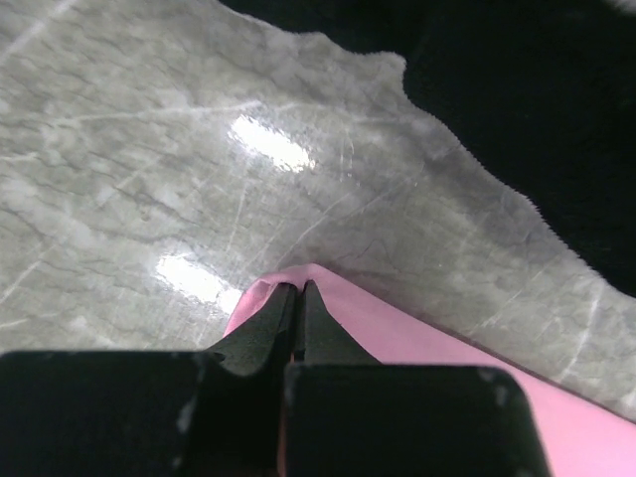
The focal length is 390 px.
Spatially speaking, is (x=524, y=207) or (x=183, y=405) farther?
(x=524, y=207)

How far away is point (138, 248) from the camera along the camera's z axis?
0.182m

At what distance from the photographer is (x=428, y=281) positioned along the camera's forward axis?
181 mm

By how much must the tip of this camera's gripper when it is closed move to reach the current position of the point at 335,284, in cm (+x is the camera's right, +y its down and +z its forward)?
(1.5, 0.2, 3.0)

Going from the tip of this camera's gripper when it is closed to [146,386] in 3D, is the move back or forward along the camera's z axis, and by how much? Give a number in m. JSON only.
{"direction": "back", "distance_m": 0.117}

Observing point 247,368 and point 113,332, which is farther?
point 113,332

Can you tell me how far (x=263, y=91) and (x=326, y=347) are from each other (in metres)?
0.127

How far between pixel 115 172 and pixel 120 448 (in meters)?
0.173

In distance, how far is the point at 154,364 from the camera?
33 millimetres

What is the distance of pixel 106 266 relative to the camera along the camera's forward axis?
183 millimetres

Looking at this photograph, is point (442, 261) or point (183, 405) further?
point (442, 261)

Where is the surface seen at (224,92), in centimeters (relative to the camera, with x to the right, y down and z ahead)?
(-4.1, -6.5, 17.1)

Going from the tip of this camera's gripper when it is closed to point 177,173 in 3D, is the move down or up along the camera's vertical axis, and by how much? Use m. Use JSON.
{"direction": "up", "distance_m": 0.048}

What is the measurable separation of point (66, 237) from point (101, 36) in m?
0.092

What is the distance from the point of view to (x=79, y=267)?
184mm

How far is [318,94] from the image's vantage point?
170 mm

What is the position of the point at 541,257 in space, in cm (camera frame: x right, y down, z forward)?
(10.3, 0.8, 17.8)

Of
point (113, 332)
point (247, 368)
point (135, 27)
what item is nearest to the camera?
point (247, 368)

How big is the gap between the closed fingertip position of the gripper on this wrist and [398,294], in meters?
0.056

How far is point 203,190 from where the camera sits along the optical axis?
177 millimetres

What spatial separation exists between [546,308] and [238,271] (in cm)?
14.6

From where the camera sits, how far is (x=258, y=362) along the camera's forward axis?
0.234ft

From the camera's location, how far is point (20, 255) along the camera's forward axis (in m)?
0.184

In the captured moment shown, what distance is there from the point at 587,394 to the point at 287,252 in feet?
0.527

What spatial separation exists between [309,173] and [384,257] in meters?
0.051

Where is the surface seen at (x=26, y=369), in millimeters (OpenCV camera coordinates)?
(-25, 11, 33)

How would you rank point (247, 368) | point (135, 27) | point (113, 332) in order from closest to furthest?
point (247, 368)
point (135, 27)
point (113, 332)
